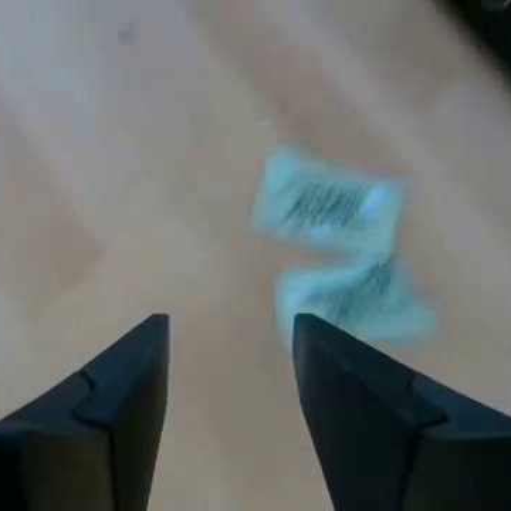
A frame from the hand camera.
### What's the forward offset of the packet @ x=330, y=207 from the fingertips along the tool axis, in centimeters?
approx. 9 cm

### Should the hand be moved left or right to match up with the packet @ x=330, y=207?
right

